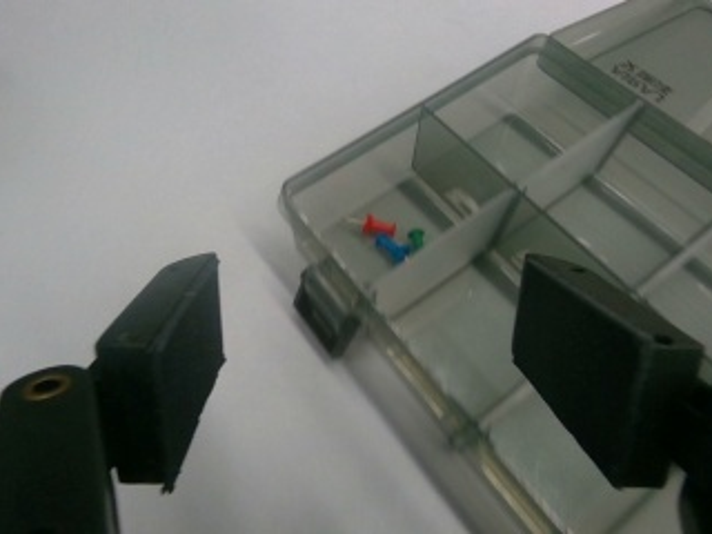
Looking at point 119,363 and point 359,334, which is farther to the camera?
point 359,334

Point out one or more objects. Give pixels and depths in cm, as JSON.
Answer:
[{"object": "dark latch", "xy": [328, 303], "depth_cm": 15.9}]

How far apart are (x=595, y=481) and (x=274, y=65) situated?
0.227 m

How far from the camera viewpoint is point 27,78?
24.1 cm

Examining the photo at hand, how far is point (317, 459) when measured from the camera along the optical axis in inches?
6.38

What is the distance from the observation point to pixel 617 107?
7.59 inches

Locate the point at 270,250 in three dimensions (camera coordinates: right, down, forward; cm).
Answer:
(-3.6, -0.7, 19.8)

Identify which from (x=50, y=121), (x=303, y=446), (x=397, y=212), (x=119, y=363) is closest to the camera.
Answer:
(x=119, y=363)

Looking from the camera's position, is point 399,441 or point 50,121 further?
point 50,121

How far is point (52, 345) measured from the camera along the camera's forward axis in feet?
0.583

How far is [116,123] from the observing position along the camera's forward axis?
228 mm

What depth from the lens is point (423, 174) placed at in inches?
8.26

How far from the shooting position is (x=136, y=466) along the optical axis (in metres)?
0.067

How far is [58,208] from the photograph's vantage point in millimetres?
206

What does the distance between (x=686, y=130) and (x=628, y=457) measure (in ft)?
0.489

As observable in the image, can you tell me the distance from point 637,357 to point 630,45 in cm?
22.7

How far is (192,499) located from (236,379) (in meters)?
0.041

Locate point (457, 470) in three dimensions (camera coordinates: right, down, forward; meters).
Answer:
(0.033, 0.067, 0.162)
